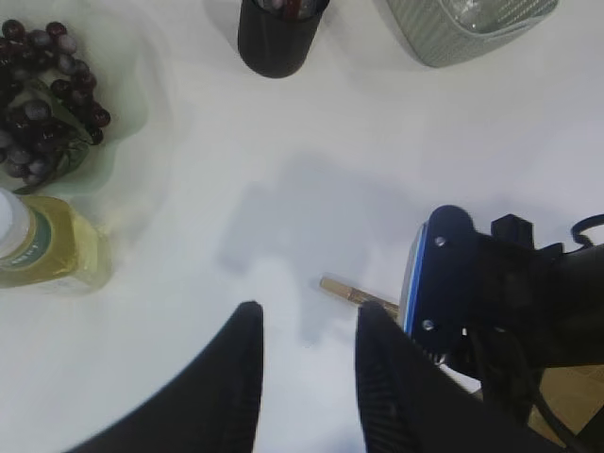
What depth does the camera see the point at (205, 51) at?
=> 0.514 m
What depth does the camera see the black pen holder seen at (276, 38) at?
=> 0.450 m
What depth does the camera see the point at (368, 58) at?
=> 0.552 m
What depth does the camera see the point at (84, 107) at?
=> 0.444 m
